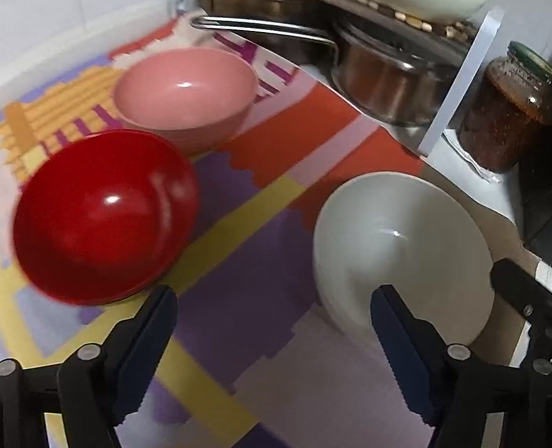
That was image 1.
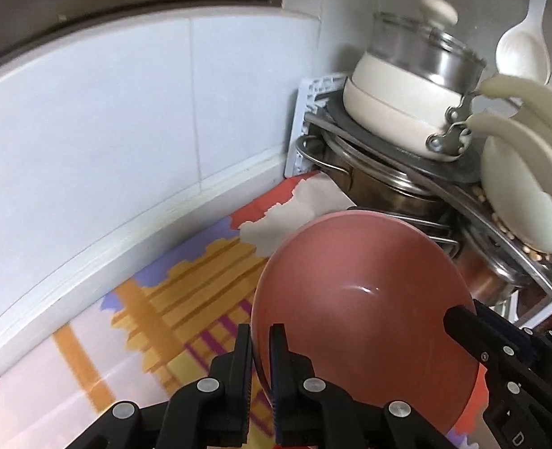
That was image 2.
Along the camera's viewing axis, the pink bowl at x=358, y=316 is 16.4cm out.
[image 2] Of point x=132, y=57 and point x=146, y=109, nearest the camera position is point x=132, y=57.
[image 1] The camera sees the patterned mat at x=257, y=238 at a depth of 23.7cm.
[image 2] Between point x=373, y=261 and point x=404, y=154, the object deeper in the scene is point x=404, y=154.
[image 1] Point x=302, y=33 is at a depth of 30.1cm.
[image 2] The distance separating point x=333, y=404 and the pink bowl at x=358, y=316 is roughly 10.8cm.
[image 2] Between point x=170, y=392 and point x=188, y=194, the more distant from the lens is point x=188, y=194.
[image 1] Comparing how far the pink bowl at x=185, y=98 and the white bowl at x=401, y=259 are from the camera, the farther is the pink bowl.
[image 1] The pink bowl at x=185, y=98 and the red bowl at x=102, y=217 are 14.8cm apart.
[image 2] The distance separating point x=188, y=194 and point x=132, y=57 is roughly 17.0cm.
